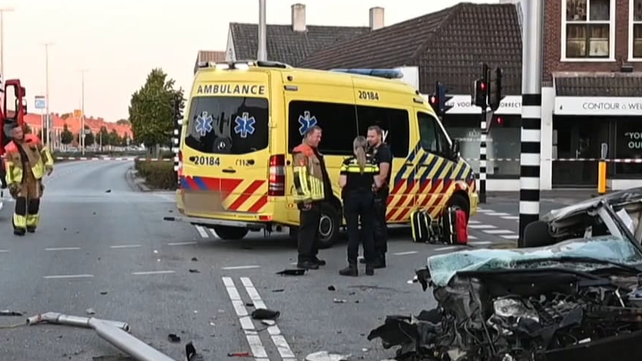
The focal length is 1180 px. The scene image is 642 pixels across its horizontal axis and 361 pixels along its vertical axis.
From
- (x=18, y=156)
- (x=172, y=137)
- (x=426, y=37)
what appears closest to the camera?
(x=18, y=156)

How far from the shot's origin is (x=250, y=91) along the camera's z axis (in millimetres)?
16517

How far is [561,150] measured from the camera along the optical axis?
3952cm

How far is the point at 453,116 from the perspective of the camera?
130 ft

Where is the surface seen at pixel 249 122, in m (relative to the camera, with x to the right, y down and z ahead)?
(-0.98, -0.80, 16.42)

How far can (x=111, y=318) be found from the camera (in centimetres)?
1042

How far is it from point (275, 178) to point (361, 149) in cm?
214

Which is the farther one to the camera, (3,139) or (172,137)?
(172,137)

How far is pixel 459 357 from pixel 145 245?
10.7 metres

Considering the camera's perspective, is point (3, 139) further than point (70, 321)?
Yes

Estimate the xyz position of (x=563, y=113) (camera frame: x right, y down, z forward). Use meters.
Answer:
(8.03, -2.23, 38.64)

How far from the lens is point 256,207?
53.9ft

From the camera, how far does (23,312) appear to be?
421 inches

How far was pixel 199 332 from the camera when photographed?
975cm

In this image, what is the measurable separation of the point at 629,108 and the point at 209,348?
31395 mm

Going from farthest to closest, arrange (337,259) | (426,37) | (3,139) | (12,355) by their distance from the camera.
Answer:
(426,37) > (3,139) > (337,259) > (12,355)

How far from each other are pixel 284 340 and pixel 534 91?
25.2 ft

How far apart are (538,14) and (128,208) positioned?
1322 cm

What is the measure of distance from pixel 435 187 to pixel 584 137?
21.9 metres

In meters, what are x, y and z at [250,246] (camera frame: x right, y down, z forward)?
(-1.05, 0.98, 17.58)

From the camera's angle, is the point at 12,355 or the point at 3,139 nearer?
the point at 12,355

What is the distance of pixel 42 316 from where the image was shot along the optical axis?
10.1 metres

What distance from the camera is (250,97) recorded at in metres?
16.5
